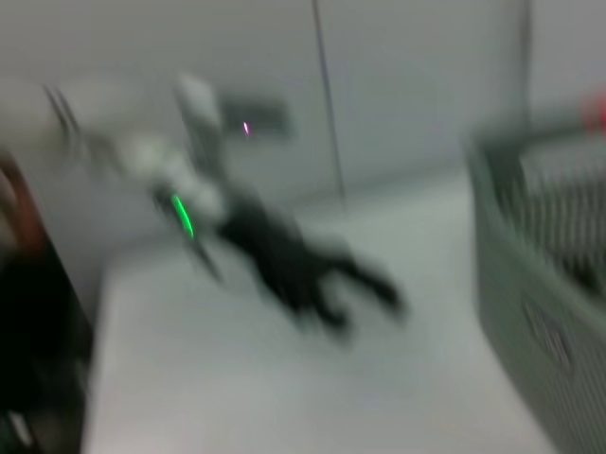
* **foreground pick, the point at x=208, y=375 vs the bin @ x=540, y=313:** The bin @ x=540, y=313.
